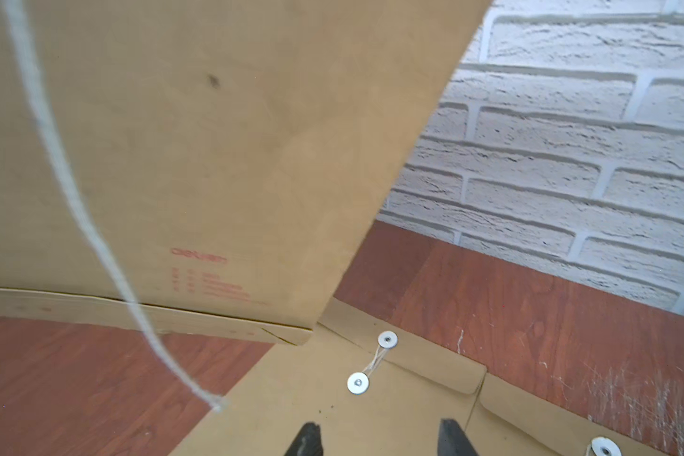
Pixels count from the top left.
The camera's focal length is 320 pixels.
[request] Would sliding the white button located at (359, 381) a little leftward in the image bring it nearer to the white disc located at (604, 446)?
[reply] no
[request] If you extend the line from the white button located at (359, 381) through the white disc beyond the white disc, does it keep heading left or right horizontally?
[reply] right
